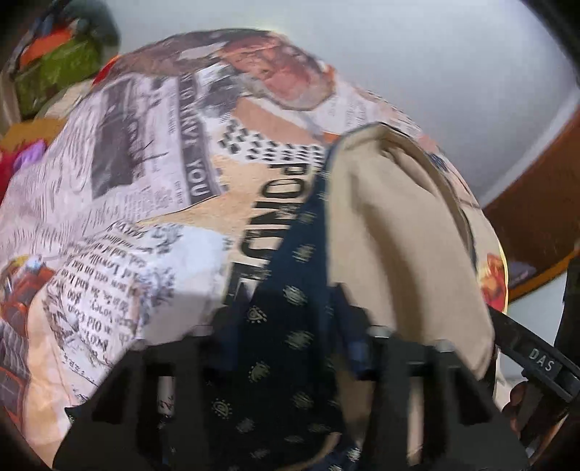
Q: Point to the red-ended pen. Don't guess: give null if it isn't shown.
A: null
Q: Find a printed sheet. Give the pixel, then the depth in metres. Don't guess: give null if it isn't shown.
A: (145, 174), 0.179 m
